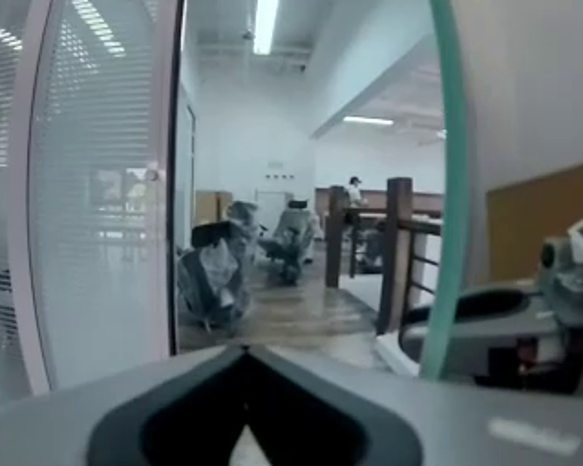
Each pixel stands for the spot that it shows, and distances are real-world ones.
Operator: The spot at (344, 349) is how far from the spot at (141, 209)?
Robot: Roughly 6.0 feet.
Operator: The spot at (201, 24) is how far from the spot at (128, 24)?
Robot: Roughly 11.5 feet.
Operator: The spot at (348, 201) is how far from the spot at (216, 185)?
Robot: Roughly 6.1 feet.
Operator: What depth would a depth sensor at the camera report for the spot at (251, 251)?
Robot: Roughly 7.2 feet.
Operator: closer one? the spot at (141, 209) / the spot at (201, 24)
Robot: The spot at (141, 209).
